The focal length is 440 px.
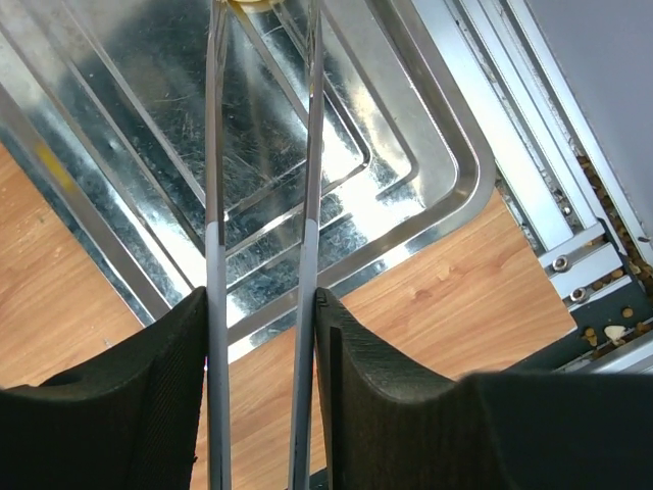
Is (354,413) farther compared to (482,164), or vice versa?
(482,164)

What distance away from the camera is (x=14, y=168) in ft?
0.91

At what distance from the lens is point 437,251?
1.016 ft

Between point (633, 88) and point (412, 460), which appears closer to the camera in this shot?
point (412, 460)

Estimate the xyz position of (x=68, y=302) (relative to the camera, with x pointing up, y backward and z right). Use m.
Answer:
(-0.042, -0.302, -0.188)

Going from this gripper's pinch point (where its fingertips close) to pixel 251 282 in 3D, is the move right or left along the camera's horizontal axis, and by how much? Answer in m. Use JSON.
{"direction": "left", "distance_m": 0.032}

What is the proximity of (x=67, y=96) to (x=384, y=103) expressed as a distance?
20.4 cm

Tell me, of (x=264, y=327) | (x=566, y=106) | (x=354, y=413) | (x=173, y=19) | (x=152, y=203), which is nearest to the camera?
(x=354, y=413)

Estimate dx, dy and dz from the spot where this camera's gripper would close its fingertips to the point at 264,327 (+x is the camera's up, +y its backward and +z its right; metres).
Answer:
(-0.040, -0.161, -0.023)

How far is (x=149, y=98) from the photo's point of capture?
0.27m

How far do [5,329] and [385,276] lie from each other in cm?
28.4

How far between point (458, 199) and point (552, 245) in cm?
9.1

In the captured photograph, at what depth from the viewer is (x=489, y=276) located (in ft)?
1.04

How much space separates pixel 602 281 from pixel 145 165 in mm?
342

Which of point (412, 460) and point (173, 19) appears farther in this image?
point (173, 19)

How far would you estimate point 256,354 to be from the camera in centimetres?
32.2

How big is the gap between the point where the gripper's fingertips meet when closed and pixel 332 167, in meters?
0.16

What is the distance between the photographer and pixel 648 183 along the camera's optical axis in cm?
32.7

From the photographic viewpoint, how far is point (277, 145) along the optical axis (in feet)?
0.93

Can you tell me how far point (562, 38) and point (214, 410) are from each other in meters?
0.32

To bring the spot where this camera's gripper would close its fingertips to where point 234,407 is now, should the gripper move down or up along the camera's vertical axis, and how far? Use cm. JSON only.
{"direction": "down", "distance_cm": 10.7}

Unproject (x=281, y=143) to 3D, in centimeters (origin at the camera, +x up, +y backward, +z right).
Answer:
(6.6, -28.5, -3.0)

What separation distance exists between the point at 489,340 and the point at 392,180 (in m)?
0.14

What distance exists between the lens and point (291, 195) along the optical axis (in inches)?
11.55

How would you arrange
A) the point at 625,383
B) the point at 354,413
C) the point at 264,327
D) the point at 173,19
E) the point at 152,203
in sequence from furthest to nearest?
the point at 264,327, the point at 152,203, the point at 173,19, the point at 354,413, the point at 625,383

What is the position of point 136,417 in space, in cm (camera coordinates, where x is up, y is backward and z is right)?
(-2.6, -6.5, -2.9)

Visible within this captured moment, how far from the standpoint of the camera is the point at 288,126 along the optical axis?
28.2cm
